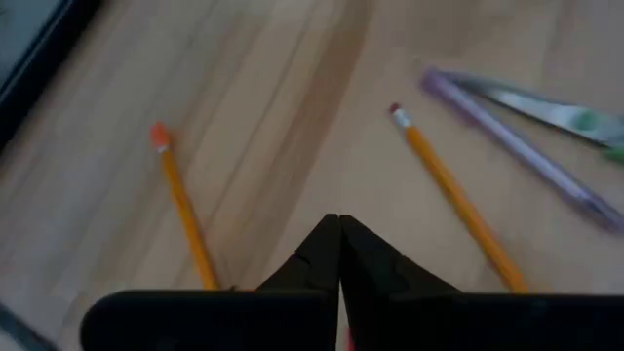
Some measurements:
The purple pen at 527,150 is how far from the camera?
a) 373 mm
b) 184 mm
b
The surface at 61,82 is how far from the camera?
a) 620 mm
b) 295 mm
b
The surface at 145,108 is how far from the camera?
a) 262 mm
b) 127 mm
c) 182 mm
a
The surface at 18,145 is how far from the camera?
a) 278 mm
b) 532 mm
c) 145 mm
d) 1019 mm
a
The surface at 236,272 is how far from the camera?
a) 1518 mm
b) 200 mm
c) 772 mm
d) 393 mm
b
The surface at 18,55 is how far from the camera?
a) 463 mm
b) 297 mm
b
